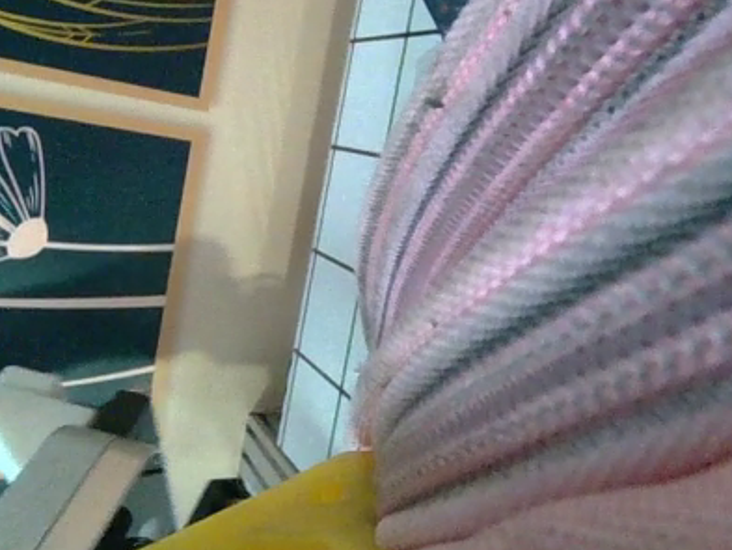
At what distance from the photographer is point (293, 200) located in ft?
2.544

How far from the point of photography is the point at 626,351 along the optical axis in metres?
0.064

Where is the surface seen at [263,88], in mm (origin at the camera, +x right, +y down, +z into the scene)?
(-103, -189, 735)

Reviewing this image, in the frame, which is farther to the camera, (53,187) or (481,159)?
(53,187)

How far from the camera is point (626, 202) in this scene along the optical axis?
6.3 cm

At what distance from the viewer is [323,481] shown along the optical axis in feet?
0.274

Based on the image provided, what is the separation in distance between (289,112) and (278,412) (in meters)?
0.323

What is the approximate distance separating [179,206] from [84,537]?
1.982ft

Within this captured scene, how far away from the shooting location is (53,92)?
656 millimetres

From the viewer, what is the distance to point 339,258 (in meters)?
0.656

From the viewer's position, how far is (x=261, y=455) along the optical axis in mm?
774

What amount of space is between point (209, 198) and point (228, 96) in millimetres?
104

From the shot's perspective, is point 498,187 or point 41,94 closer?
point 498,187

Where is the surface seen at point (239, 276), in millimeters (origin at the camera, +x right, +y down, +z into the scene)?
(-132, 1, 773)

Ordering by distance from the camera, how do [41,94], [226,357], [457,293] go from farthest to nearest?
[226,357] > [41,94] > [457,293]

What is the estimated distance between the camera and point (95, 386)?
0.735 m

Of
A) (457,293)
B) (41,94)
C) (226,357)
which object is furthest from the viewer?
(226,357)

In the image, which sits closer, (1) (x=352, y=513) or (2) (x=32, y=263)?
(1) (x=352, y=513)

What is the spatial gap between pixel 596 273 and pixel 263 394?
776mm

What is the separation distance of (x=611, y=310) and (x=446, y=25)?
482 millimetres

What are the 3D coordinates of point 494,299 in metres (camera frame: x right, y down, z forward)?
(0.012, 0.002, 0.070)

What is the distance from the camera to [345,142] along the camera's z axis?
66.8 centimetres

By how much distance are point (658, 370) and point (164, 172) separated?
0.697m
